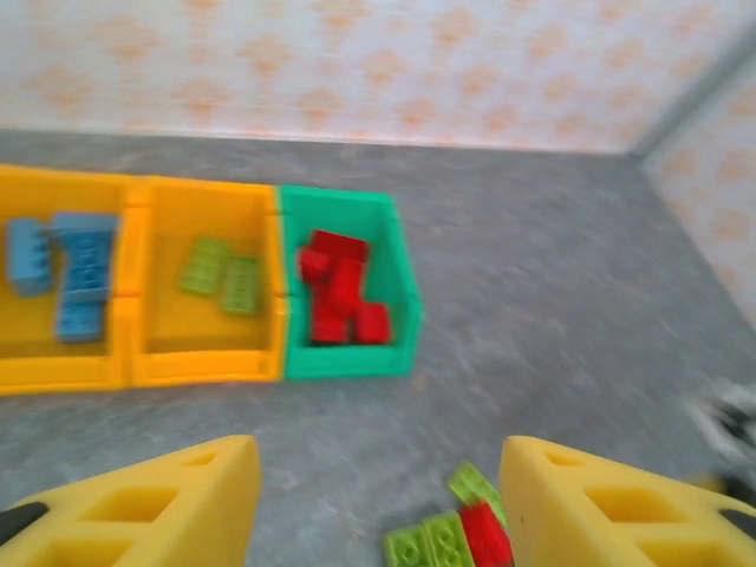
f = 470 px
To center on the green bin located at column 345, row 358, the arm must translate left.
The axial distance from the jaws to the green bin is 27.8cm.
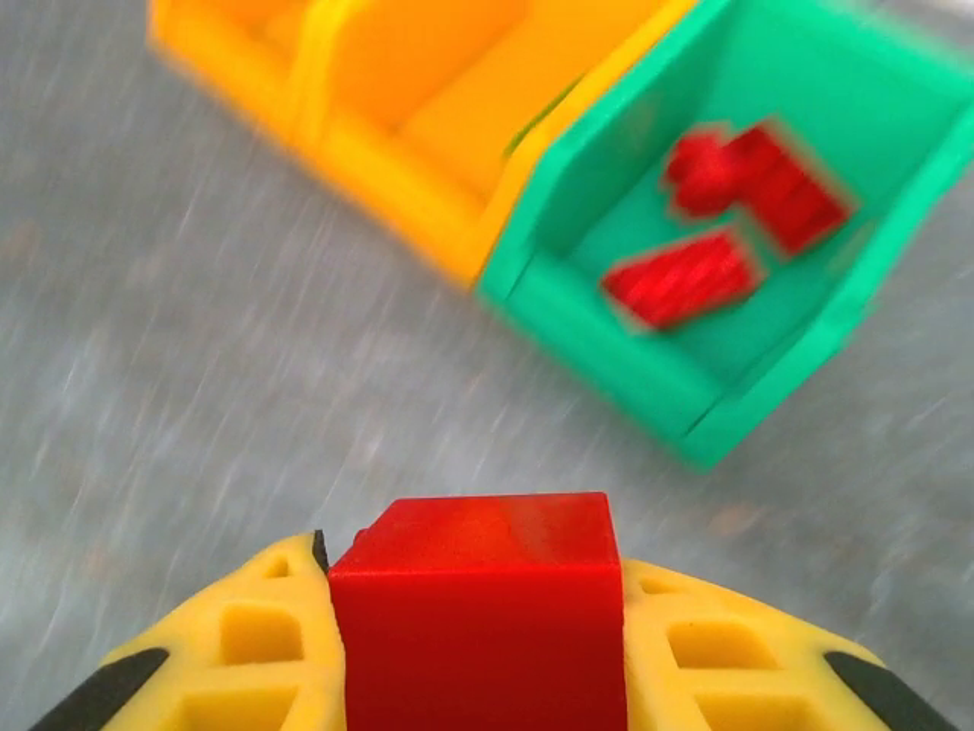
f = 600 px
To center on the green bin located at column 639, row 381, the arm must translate right.
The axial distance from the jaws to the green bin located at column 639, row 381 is 13.5cm.
